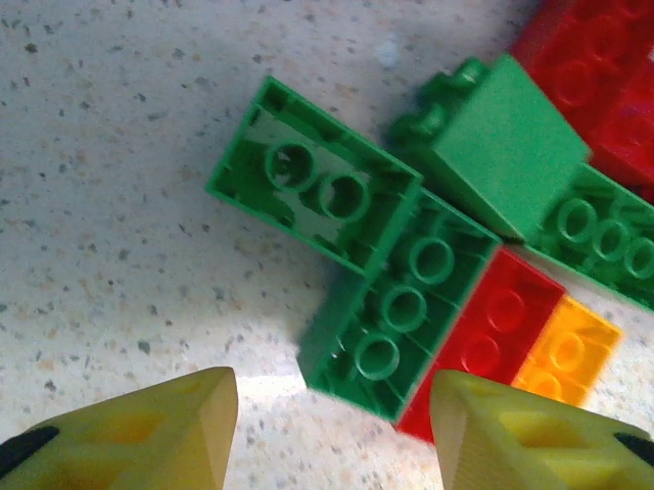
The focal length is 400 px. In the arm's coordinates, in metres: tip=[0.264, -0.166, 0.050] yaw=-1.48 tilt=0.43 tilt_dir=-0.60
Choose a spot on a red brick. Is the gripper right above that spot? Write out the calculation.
Red brick: at (480, 342)
Where the gripper would land: (309, 349)
Offset right in the image: about 0.053 m
Offset up in the image: about -0.001 m
Image right, in the arm's axes = (cos(yaw), sin(yaw)) = (cos(-1.48), sin(-1.48)) = (0.091, -0.996)
Image up, in the arm's axes = (-sin(yaw), cos(yaw)) = (0.996, 0.091)
Move = offset right * image right + offset up * image up = 0.053 * (0.091, -0.996) + (-0.001) * (0.996, 0.091) = (0.004, -0.053) m
Goal = tip + move = (0.264, -0.166) + (0.004, -0.053) = (0.268, -0.219) m
Length of the move = sqrt(0.004^2 + (-0.053)^2) = 0.053 m
Lined up (within 0.02 m)? 0.053 >= 0.02, so no
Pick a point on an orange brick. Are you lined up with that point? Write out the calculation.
Orange brick: at (567, 352)
Where the gripper would land: (309, 349)
Offset right in the image: about 0.089 m
Offset up in the image: about -0.009 m
Image right, in the arm's axes = (cos(yaw), sin(yaw)) = (cos(-1.48), sin(-1.48)) = (0.091, -0.996)
Image up, in the arm's axes = (-sin(yaw), cos(yaw)) = (0.996, 0.091)
Move = offset right * image right + offset up * image up = 0.089 * (0.091, -0.996) + (-0.009) * (0.996, 0.091) = (-0.001, -0.089) m
Goal = tip + move = (0.264, -0.166) + (-0.001, -0.089) = (0.263, -0.255) m
Length of the move = sqrt((-0.001)^2 + (-0.089)^2) = 0.089 m
Lined up (within 0.02 m)? 0.089 >= 0.02, so no
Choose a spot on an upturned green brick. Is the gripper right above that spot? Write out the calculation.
Upturned green brick: at (312, 189)
Where the gripper would land: (309, 349)
Offset right in the image: about 0.000 m
Offset up in the image: about 0.046 m
Image right, in the arm's axes = (cos(yaw), sin(yaw)) = (cos(-1.48), sin(-1.48)) = (0.091, -0.996)
Image up, in the arm's axes = (-sin(yaw), cos(yaw)) = (0.996, 0.091)
Move = offset right * image right + offset up * image up = 0.000 * (0.091, -0.996) + 0.046 * (0.996, 0.091) = (0.046, 0.004) m
Goal = tip + move = (0.264, -0.166) + (0.046, 0.004) = (0.310, -0.162) m
Length of the move = sqrt(0.046^2 + 0.004^2) = 0.046 m
Lined up (within 0.02 m)? 0.046 >= 0.02, so no
